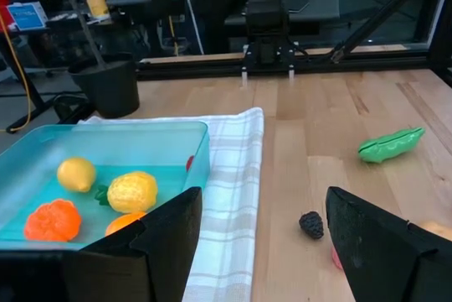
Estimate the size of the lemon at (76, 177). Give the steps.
Real size ≈ 4.4 cm
Opposite edges: (76, 157), (76, 190)
Apparent size = 190 - 157 = 33 px
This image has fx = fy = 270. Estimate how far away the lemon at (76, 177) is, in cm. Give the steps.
Distance from the camera = focal length × real size / apparent size = 270 × 4.4 / 33 = 36.0 cm
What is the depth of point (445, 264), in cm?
5.2
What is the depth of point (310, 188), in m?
0.332
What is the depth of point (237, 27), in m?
0.854
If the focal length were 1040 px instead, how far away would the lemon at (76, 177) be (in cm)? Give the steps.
Distance from the camera = focal length × real size / apparent size = 1040 × 4.4 / 33 = 138.7 cm
